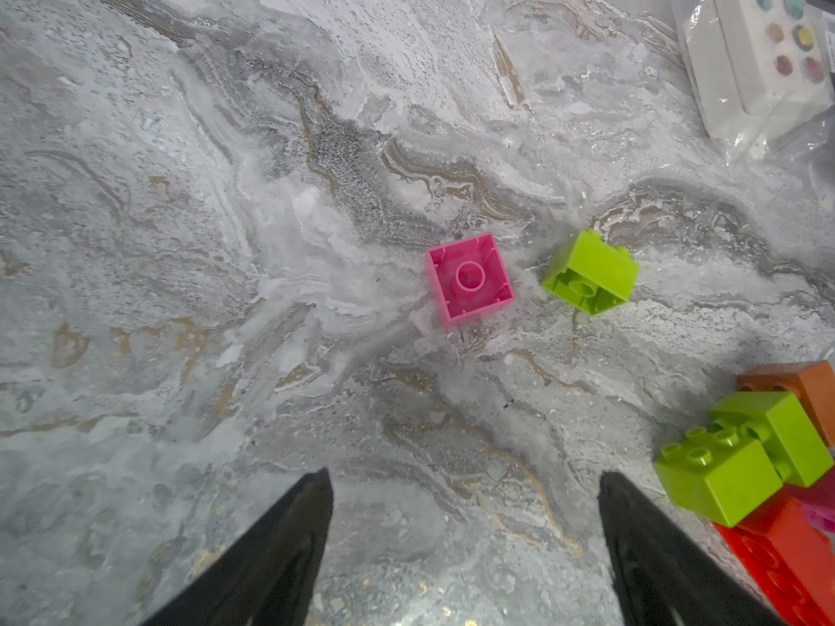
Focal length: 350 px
Does the lime brick at (717, 474) stay within the width that fits between gripper fingers opened to 3 inches?
Yes
Holding the camera still, in which sideways direction must the green brick at (770, 416) be moved to be centred in the image?
Left
Toward which side of the image, left or right, must the lime brick at (717, 474) move to be horizontally centred?
Left
